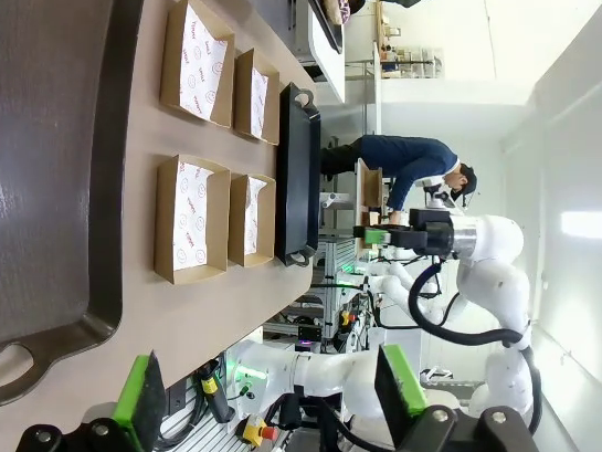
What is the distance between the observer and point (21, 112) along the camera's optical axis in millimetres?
238

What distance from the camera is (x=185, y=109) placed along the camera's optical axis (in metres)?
0.452

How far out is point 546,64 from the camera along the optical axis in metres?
3.432

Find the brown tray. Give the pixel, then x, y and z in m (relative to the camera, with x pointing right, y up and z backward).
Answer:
(33, 175), at (-0.204, 0.039, -0.256)

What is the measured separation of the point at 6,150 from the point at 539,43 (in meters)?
4.614

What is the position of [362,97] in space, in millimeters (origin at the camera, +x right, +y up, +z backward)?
(661, 1354, -4061)

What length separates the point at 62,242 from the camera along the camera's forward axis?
291 mm

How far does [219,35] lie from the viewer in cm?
51.1

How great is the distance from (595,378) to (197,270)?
10.012ft

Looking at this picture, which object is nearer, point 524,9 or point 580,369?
point 580,369

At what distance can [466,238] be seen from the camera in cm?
68.5

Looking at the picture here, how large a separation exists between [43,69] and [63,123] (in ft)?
0.163

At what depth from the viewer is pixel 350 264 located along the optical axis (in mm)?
2780

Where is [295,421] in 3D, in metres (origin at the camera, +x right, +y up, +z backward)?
(-0.028, -1.274, -2.399)

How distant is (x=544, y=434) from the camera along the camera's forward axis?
9.300 feet

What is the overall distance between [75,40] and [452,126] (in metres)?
4.434

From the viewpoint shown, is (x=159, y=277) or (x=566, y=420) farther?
(x=566, y=420)

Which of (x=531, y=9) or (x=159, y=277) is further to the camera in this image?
(x=531, y=9)
